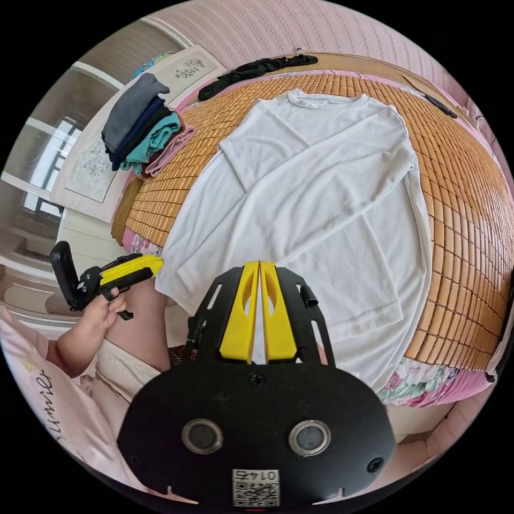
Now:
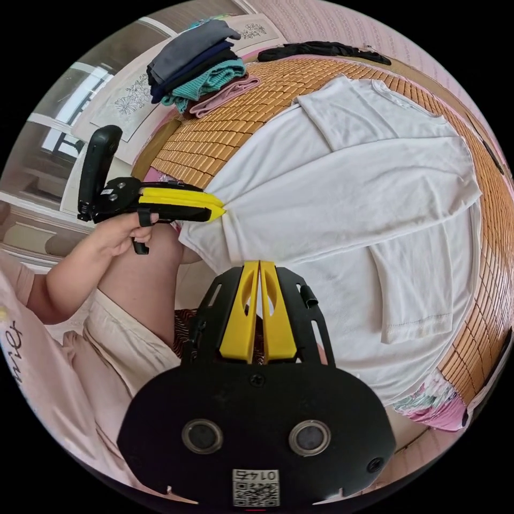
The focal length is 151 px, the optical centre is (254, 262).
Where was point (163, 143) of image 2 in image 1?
[132, 202]
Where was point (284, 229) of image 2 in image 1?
[218, 269]
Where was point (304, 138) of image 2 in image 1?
[224, 185]
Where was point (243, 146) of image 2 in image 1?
[184, 204]
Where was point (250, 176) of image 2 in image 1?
[192, 231]
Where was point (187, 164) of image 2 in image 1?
[150, 223]
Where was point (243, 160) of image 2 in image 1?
[186, 217]
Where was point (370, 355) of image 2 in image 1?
hidden
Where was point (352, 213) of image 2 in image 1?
[263, 243]
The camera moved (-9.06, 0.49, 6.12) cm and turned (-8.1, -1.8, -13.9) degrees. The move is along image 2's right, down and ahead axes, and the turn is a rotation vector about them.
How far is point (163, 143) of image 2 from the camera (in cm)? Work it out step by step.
In image 1: (132, 202)
Lens distortion: too large to triangulate
Estimated depth ≈ 43.6 cm
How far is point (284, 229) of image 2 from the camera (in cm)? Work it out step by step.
In image 1: (218, 269)
Lens distortion: small
Without the rotation = (218, 269) rotated by (8.1, 1.8, 13.9) degrees = (225, 240)
Disparity in x = 225 − 284 = -59 px
Pixels from centre = 225 − 254 = -29 px
Depth = (focal length × move right − pixels from centre × move ahead) / disparity = (151 × (-9.06) − (-29) × 6.12) / (-59) = (-1368.06 − (-177.48)) / (-59) = -1190.58 / (-59) = 20.2 cm
